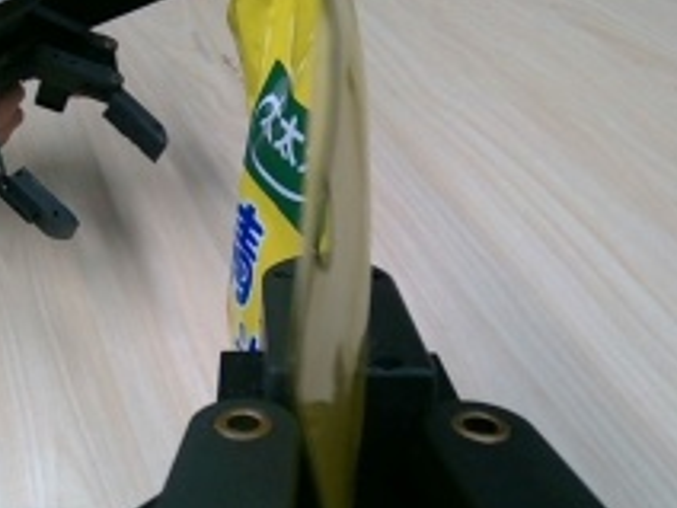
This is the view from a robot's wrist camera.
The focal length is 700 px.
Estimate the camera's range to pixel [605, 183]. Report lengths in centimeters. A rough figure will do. 41 cm.
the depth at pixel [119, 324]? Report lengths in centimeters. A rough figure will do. 38 cm.
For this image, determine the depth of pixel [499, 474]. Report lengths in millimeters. 65 mm.
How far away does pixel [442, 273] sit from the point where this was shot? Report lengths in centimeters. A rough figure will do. 38 cm.
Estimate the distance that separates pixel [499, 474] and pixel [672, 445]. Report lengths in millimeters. 288 mm.
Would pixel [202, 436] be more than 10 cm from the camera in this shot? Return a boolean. False
